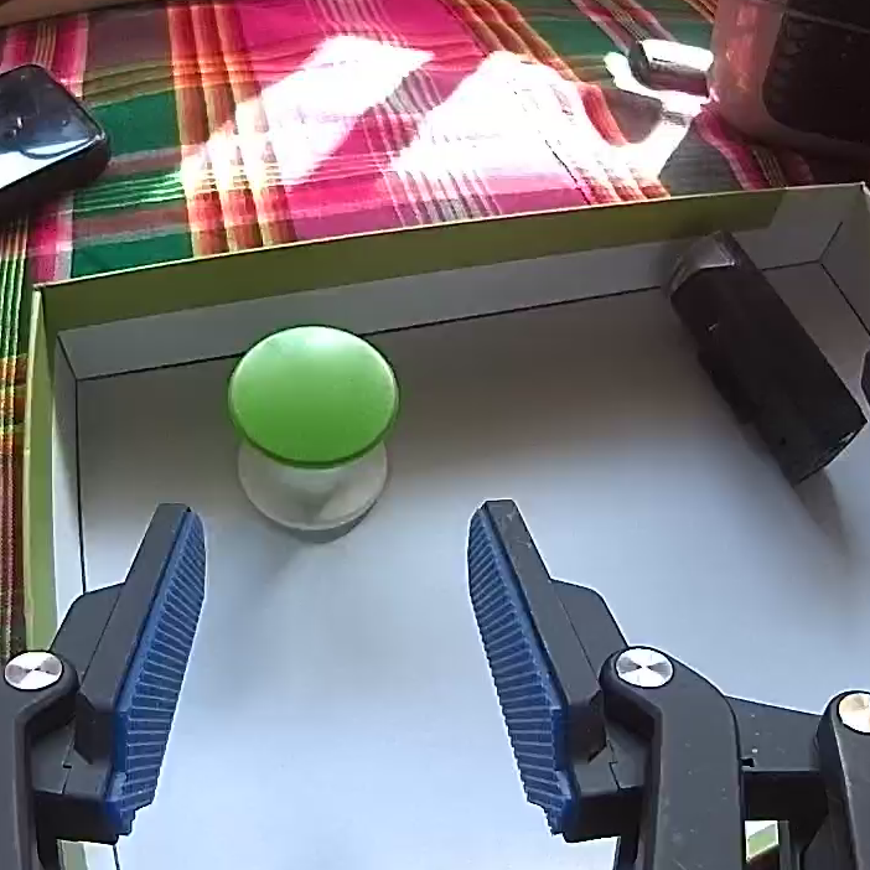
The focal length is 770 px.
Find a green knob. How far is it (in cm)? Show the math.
Pixel: (309, 394)
Opposite edges: (228, 397), (397, 397)
Apparent span = 397 - 228 = 169 px
Actual span ≈ 3.3 cm
Depth = focal length * actual span / apparent span = 770 * 3.3 / 169 = 15.0 cm
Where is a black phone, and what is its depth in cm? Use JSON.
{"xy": [13, 143], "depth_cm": 23.3}
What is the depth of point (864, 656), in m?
0.138
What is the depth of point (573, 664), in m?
0.080
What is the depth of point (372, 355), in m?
0.155
